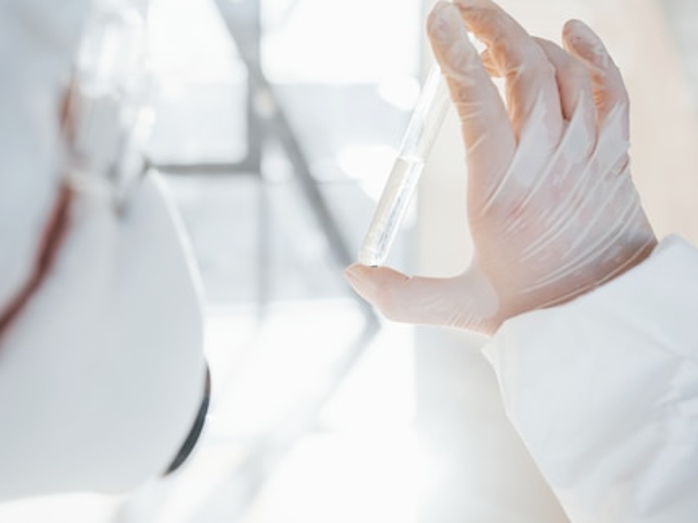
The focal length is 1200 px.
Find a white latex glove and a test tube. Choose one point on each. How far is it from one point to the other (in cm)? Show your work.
White latex glove: at (527, 174), depth ≈ 53.5 cm
Test tube: at (405, 169), depth ≈ 54.3 cm
Difference across the image ≈ 5.3 cm
Depth difference = 54.3 − 53.5 = 0.8 cm
Total distance = √(difference across the image² + depth difference²) = √(5.3² + 0.8²) = 5.4 cm
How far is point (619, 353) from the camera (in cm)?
53.5
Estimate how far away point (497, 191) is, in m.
0.538
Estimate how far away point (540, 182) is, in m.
0.537
